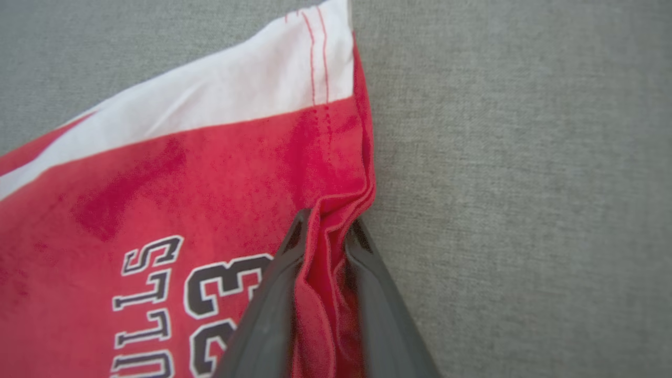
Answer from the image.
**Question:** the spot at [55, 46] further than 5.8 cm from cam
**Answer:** Yes

